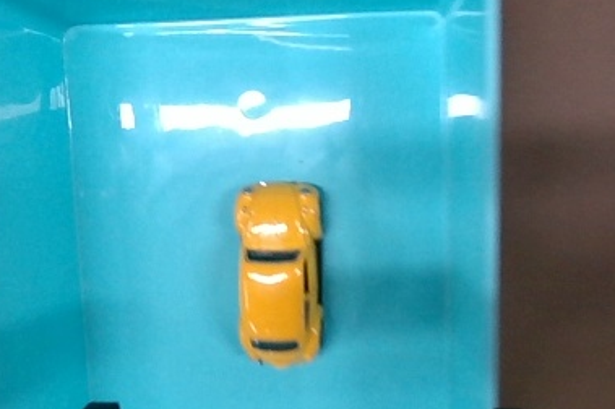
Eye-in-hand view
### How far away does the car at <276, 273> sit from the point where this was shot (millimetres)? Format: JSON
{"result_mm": 337}

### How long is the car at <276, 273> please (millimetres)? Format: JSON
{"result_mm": 104}

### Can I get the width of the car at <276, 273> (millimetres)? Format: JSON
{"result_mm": 44}

